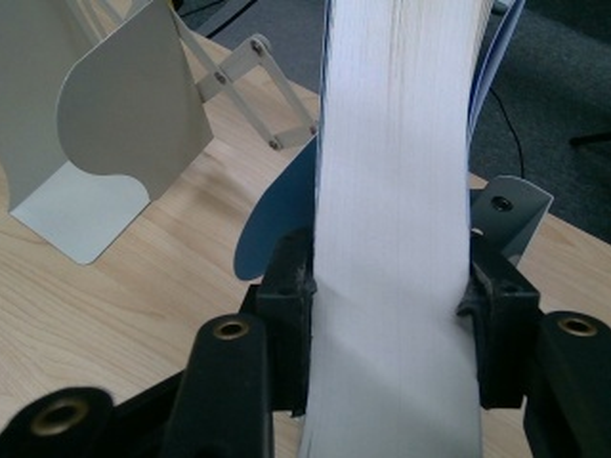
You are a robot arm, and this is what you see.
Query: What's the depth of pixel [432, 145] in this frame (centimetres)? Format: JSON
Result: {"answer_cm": 8.4}
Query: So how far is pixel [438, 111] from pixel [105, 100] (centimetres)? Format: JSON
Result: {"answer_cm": 22.1}
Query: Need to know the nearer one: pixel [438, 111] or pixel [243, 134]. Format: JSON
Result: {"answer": "pixel [438, 111]"}
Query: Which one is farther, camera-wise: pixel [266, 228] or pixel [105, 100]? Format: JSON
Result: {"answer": "pixel [105, 100]"}
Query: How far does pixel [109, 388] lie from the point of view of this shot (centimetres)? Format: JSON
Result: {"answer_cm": 30.3}
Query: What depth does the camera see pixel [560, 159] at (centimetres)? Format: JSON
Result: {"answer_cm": 111.2}
